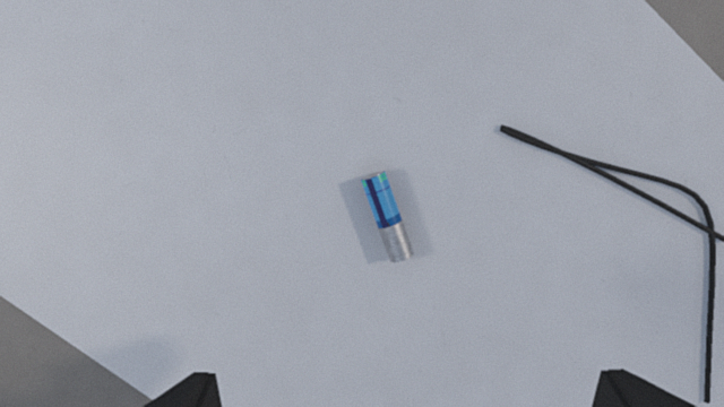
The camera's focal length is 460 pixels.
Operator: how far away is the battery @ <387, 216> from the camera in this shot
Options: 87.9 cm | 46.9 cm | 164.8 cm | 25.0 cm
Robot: 25.0 cm
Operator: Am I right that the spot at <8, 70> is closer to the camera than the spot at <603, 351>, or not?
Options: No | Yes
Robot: Yes
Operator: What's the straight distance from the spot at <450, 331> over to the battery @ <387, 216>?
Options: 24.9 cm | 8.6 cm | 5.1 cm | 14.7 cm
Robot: 8.6 cm
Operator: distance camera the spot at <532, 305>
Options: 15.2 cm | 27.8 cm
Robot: 27.8 cm
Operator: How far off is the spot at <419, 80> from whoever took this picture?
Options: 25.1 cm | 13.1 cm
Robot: 25.1 cm
